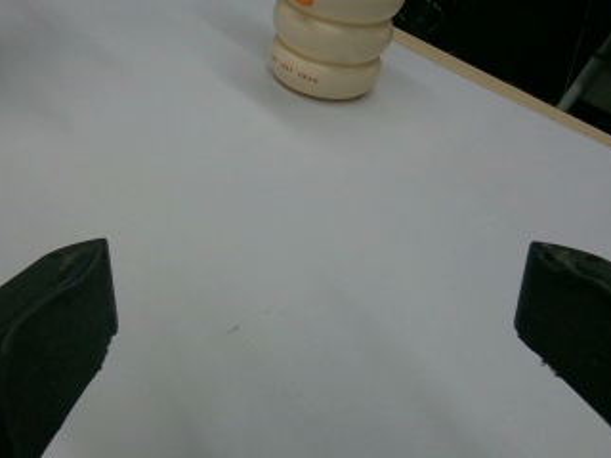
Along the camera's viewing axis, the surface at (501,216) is 0.295 m out.
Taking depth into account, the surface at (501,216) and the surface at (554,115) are 0.253 m apart.
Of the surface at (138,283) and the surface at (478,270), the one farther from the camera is the surface at (478,270).
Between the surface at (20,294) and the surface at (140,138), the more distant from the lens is the surface at (140,138).
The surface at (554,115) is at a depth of 0.472 m.
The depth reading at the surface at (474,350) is 0.215 m.
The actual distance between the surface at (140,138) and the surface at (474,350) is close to 0.245 m.
